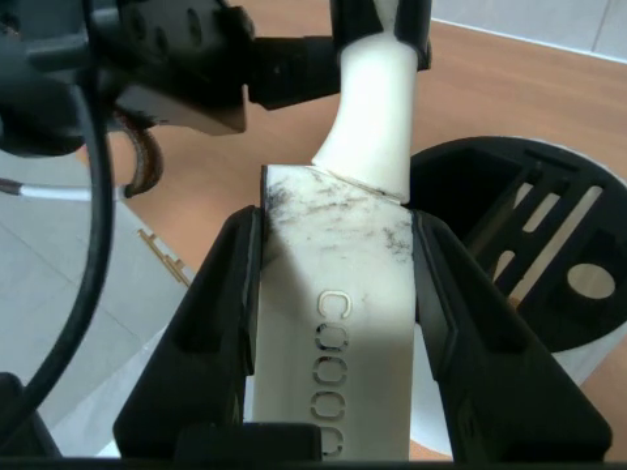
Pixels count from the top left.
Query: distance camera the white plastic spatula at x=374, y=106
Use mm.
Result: It's 136 millimeters away.
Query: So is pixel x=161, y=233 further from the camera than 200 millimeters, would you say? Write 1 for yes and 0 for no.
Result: 1
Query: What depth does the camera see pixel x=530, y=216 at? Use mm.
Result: About 249 millimeters.
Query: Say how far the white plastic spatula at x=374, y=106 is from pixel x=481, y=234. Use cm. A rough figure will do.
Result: Around 14 centimeters.
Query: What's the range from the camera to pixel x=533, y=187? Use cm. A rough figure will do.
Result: 26 centimeters, roughly.
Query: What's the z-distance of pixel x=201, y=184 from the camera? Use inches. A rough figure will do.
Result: Estimated at 25 inches.
